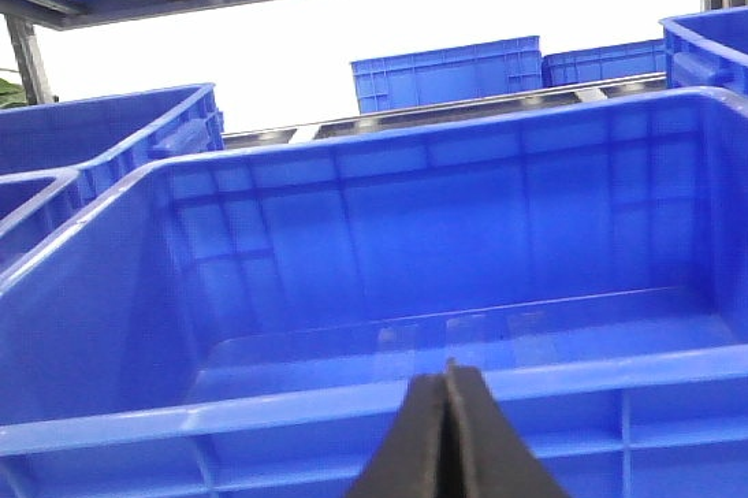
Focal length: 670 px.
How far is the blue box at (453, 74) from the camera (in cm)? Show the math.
True size ≈ 42.7 cm
Opposite edges: (356, 88), (540, 62)
Apparent size = sqrt((540 - 356)^2 + (88 - 62)^2) = 186 px
Distance from the camera = focal length * true size / apparent size = 670 * 42.7 / 186 = 153.8 cm
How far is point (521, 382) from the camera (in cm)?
21.1
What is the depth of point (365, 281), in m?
0.55
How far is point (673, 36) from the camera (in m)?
0.74
